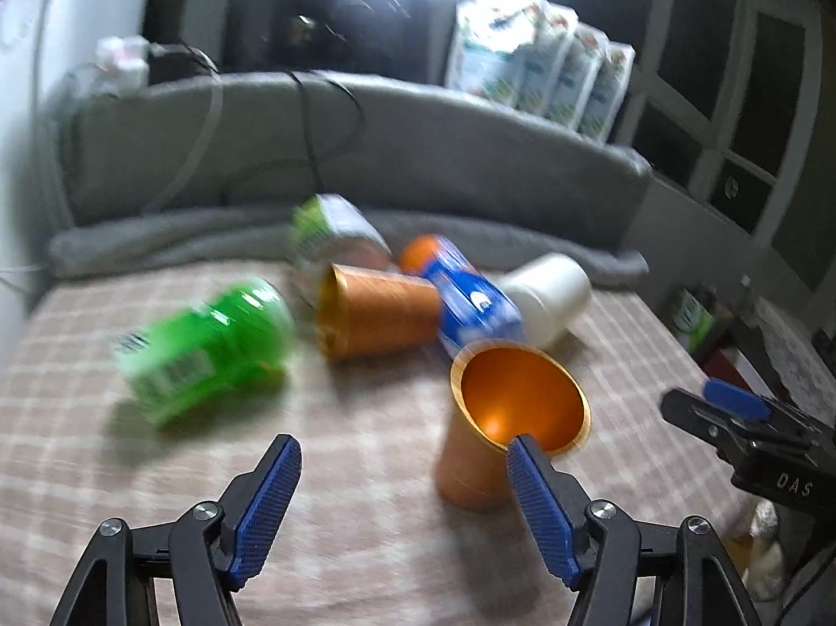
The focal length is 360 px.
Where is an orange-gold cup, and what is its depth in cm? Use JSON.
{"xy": [368, 313], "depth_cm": 24.4}
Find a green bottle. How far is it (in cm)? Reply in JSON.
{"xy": [182, 359], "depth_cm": 18.2}
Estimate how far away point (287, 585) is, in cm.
14.9
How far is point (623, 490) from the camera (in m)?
0.226
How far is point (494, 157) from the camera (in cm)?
38.4
